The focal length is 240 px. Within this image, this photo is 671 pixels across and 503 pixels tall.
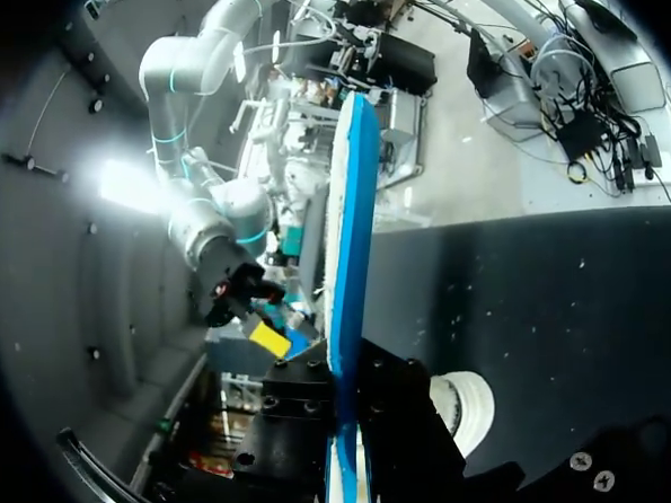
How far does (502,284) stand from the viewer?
17.5 cm

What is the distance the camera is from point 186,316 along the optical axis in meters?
4.495

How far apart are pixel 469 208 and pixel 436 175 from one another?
44.4 centimetres

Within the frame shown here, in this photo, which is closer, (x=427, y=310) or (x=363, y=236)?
(x=363, y=236)

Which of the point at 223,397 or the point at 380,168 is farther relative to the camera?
the point at 223,397

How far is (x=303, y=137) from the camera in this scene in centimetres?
371.8

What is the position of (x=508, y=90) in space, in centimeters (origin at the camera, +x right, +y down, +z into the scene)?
(59.3, -56.8, 52.2)

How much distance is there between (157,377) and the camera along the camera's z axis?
2837mm

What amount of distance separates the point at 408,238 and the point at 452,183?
3.901ft

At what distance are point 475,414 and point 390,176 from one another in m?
2.122

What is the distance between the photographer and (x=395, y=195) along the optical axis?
2.104 meters

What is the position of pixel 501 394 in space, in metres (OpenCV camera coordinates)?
(0.143, 0.124, 0.142)

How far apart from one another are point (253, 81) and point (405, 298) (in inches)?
205.52

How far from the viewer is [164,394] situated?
2761mm

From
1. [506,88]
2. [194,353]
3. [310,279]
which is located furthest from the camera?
[194,353]

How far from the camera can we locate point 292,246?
2949 millimetres

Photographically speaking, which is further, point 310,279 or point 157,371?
point 157,371

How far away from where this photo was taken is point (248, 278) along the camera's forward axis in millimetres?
291

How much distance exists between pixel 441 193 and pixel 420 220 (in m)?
0.239

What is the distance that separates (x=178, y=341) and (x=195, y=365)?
68.1 centimetres

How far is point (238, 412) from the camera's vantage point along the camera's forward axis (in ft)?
11.573

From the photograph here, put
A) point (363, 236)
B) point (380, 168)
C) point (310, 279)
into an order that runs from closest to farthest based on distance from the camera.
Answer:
point (363, 236) < point (310, 279) < point (380, 168)

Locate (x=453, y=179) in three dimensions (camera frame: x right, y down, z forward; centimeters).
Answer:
(72.3, -44.4, 129.3)
